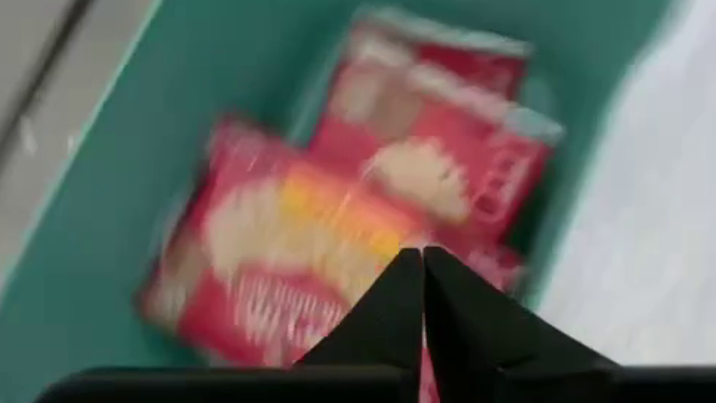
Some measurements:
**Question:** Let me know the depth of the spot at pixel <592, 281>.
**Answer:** 24.6 cm.

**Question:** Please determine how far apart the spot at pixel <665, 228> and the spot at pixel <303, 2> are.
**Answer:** 22.8 cm.

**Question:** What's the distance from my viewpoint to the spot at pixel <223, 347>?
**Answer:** 21.8 cm.

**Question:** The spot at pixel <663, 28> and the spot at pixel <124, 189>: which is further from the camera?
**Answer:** The spot at pixel <124, 189>.

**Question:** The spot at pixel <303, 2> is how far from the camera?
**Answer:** 25.9 cm.

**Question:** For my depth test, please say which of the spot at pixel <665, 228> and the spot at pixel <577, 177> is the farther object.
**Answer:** The spot at pixel <665, 228>.

